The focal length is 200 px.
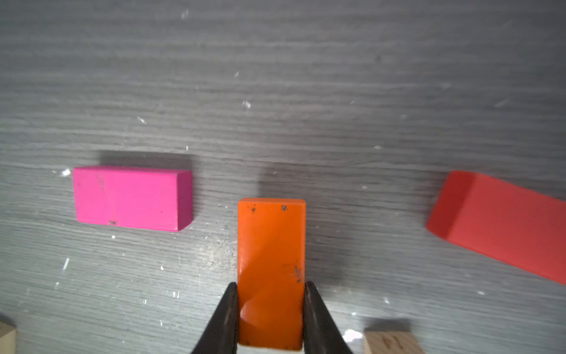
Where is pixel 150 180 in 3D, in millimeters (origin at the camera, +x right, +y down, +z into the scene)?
(-61, 1, 99)

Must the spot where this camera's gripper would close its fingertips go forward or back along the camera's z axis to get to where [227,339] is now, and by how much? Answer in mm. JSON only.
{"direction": "back", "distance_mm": 32}

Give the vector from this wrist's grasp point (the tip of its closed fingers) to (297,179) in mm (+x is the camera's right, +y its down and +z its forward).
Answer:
(12, -50, 9)

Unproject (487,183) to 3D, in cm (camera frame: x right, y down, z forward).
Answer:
(8.7, 0.2, 8.0)

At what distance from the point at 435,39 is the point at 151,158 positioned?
0.500ft

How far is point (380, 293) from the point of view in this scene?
106 mm

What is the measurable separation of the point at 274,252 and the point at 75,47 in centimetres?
15.2

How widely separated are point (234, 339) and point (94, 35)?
0.512ft

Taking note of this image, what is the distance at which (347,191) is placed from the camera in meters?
0.102

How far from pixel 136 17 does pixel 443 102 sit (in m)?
0.159

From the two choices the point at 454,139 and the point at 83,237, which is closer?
the point at 454,139

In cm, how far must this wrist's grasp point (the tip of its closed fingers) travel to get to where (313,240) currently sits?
3.1

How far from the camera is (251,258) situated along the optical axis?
8.0 centimetres

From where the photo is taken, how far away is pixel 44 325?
138 mm

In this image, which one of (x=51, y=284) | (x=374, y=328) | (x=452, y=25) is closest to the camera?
(x=452, y=25)

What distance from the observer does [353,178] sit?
10.1cm

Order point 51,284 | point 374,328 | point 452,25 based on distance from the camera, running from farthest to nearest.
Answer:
point 51,284
point 374,328
point 452,25

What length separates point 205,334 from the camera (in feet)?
0.201

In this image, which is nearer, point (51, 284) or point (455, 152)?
point (455, 152)

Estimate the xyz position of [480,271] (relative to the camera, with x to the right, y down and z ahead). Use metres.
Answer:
(0.103, 0.043, 0.098)

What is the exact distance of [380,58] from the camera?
0.093 m

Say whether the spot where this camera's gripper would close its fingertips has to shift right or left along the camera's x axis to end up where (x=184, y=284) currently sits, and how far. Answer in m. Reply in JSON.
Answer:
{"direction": "left", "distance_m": 0.054}

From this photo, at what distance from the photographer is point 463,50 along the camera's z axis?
8.8cm

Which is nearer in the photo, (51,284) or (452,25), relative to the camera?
(452,25)

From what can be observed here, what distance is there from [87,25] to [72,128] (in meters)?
0.054

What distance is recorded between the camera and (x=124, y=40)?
0.353ft

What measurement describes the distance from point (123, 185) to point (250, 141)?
6.8 cm
